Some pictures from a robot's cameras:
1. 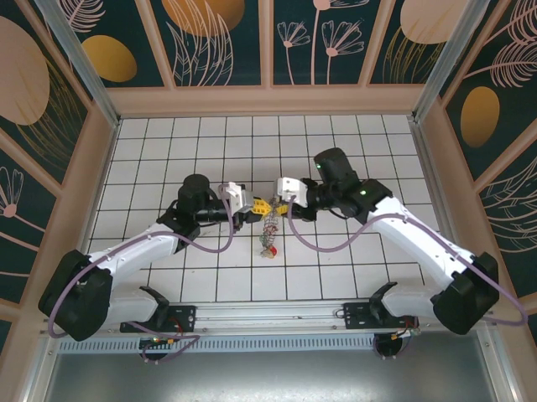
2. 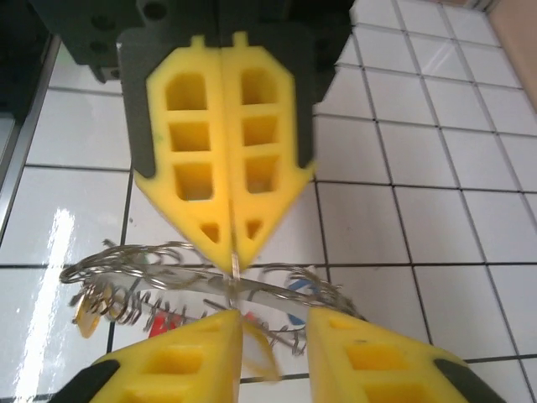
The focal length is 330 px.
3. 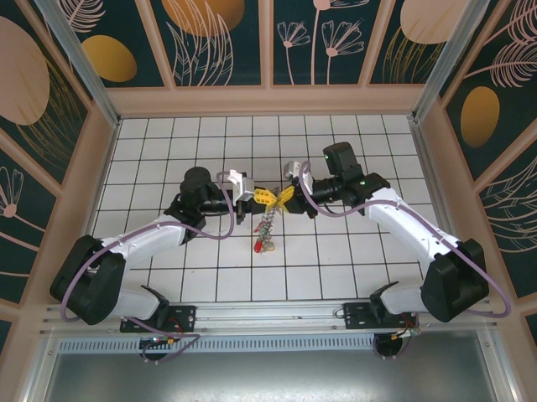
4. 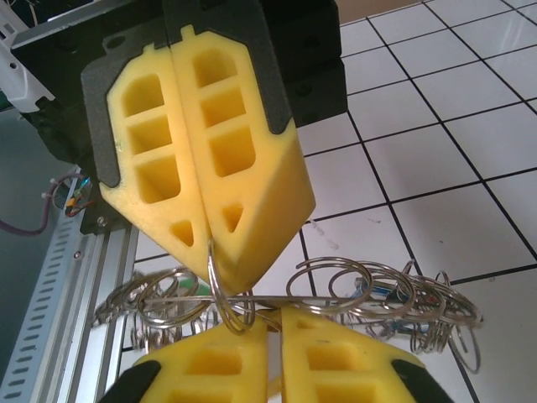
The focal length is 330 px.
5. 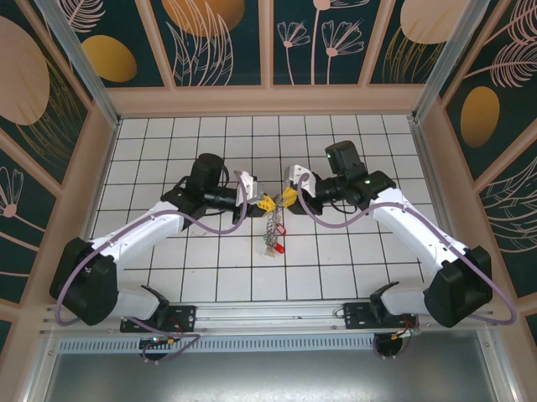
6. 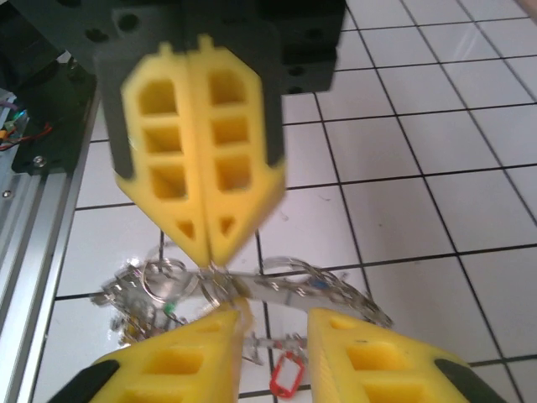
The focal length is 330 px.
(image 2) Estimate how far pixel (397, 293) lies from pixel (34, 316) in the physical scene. 0.335 meters
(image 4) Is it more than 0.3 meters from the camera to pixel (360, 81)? yes
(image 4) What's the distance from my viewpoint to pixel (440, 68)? 0.470 meters
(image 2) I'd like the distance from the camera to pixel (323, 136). 0.415 meters
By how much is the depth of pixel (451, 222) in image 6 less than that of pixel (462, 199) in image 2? 0.066 meters
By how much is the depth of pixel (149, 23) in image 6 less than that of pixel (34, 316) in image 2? 0.174 meters
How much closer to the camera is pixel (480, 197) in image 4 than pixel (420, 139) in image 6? 0.078 meters
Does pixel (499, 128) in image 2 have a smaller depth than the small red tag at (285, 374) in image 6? no
